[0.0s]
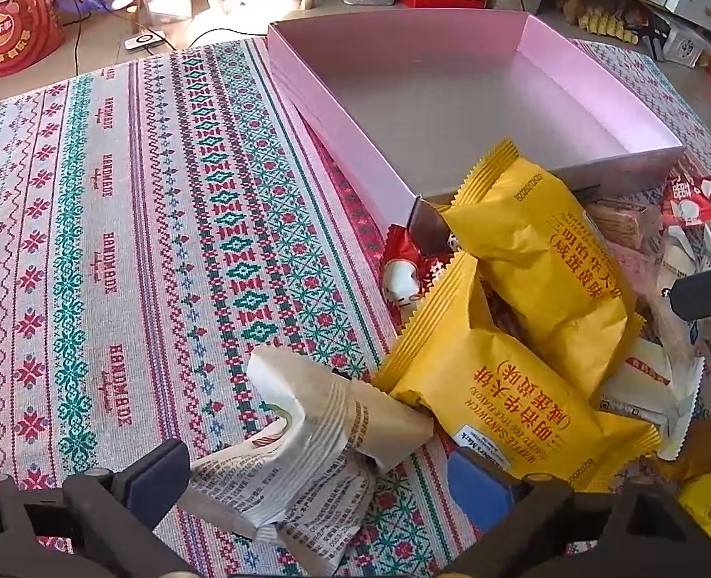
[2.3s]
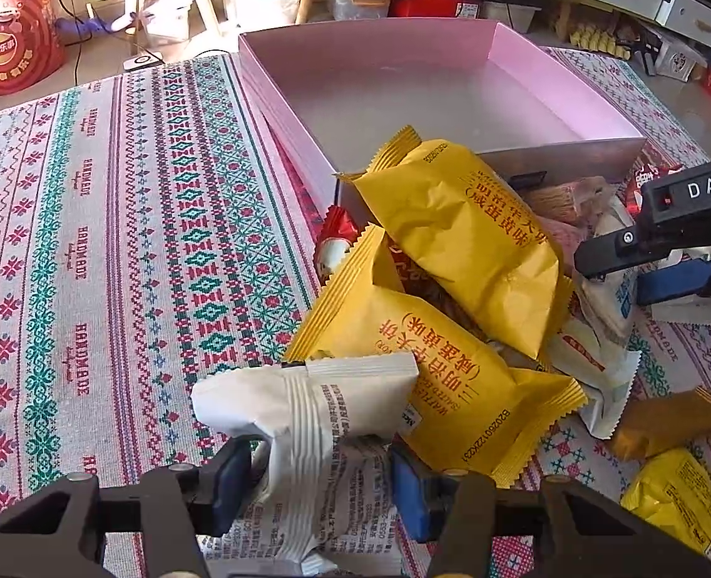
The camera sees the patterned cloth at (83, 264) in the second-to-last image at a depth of 22 cm.
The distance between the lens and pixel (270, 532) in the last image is 12 cm.
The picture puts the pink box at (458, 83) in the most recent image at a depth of 38 cm.
